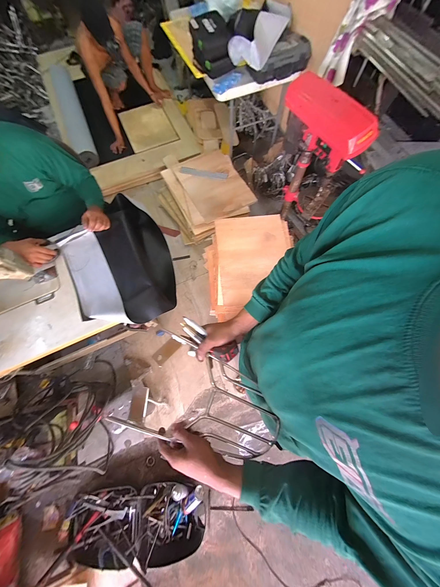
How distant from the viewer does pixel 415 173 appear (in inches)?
7.48

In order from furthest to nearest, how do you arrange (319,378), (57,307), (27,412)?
(27,412)
(57,307)
(319,378)

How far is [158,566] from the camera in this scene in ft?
3.688

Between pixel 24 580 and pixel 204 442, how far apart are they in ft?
6.225

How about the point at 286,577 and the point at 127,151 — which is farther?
the point at 127,151

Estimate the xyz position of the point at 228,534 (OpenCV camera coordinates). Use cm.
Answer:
(5.3, 149.6, 129.6)

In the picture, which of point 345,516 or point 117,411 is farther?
point 117,411

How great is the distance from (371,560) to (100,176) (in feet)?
8.370

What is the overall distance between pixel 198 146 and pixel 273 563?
3184 millimetres

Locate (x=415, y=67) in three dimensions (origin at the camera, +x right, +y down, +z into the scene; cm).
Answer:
(86.5, -100.2, 92.4)

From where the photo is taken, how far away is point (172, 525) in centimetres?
122.7

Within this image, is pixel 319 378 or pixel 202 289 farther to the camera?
pixel 202 289

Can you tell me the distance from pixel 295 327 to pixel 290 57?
178.6cm

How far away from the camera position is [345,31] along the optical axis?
1050mm

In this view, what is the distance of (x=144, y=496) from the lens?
1197mm

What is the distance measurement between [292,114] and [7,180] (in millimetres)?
1362

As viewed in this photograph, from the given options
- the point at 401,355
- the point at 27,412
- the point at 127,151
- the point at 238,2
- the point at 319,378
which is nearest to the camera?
the point at 401,355

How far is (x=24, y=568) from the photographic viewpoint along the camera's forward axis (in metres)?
1.186

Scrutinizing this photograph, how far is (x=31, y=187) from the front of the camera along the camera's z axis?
95.1 centimetres

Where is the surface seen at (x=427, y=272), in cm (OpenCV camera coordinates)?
(17.1, -1.7, 17.2)

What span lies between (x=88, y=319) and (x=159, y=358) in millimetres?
469

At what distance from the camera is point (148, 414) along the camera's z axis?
54.04 inches

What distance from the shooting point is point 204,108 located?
2100 millimetres
